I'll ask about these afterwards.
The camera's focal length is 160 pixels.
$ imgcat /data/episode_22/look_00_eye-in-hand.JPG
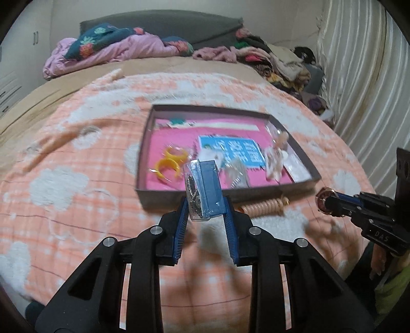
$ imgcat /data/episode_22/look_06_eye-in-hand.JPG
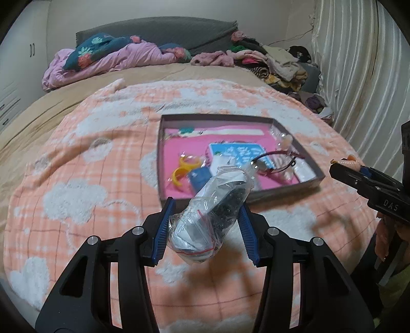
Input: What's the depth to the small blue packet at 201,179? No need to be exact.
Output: Close to 0.22 metres.
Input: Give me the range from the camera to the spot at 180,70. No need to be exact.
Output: 0.98 metres or so.
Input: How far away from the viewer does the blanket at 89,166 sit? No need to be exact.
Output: 0.25 metres.
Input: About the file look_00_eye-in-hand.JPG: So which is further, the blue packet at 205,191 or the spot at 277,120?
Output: That's the spot at 277,120.
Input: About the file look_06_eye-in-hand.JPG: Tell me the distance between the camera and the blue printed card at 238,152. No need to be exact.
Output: The depth is 0.32 metres.
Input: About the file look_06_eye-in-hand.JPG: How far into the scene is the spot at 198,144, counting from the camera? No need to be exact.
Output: Roughly 0.32 metres.
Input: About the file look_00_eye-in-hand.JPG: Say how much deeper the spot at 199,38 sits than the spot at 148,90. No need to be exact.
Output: The spot at 199,38 is 1.02 metres farther back.
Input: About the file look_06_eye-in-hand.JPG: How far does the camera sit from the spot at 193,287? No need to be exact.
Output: Maybe 0.14 metres.
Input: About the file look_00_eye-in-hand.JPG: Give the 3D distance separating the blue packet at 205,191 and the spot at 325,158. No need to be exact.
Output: Close to 0.42 metres.
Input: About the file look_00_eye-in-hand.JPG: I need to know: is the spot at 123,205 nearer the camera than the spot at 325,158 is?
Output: yes
